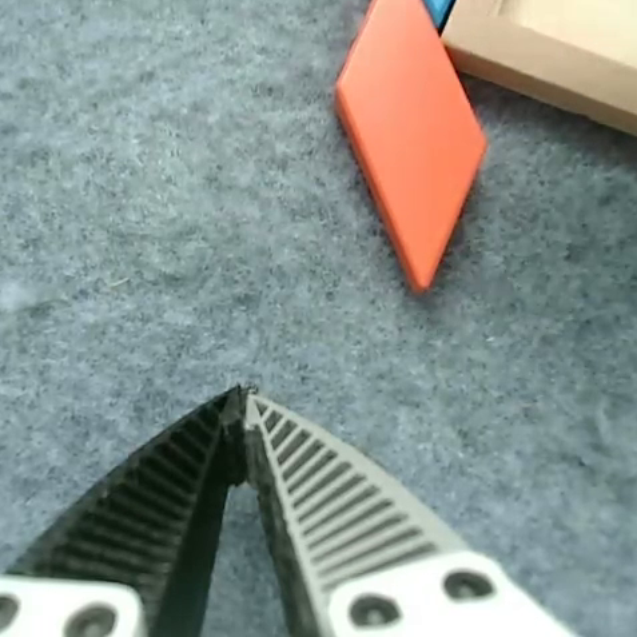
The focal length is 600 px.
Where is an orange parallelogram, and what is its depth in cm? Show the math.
Pixel: (403, 108)
Edge pixels: (358, 161), (472, 112)
Span in pixels = sqrt((472 - 358)**2 + (161 - 112)**2) = 124 px
Actual span ~ 2.6 cm
Distance = focal length * actual span / span in pixels = 600 * 2.6 / 124 = 12.6 cm
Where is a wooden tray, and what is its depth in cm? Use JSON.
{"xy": [614, 59], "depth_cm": 12.7}
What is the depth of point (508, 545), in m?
0.126
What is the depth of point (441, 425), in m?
0.130
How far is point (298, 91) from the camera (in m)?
0.140
